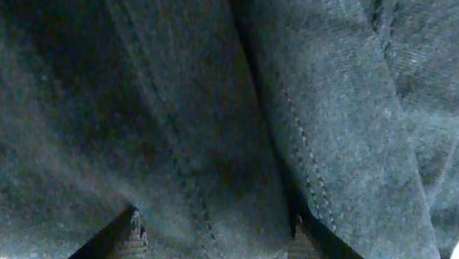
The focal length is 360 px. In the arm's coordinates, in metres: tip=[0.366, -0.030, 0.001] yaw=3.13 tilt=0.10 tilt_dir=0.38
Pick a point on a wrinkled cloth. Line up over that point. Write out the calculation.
Wrinkled cloth: at (142, 52)
Going straight down, the gripper lands at: (215, 223)
Offset right in the picture ≈ -0.016 m
Offset up in the picture ≈ 0.047 m
Picture right, in the arm's axes = (cos(yaw), sin(yaw)) = (cos(3.13), sin(3.13)) = (-1.000, 0.012)
Picture up, in the arm's axes = (-sin(yaw), cos(yaw)) = (-0.012, -1.000)
Move = offset right · picture right + offset up · picture up = -0.016 · (-1.000, 0.012) + 0.047 · (-0.012, -1.000) = (0.015, -0.047) m
Goal = tip + move = (0.366, -0.030) + (0.015, -0.047) = (0.381, -0.077) m
Distance to move = √(0.015² + (-0.047)²) = 0.049 m
Lined up before moving (within 0.02 m)? 0.049 ≥ 0.02, so no
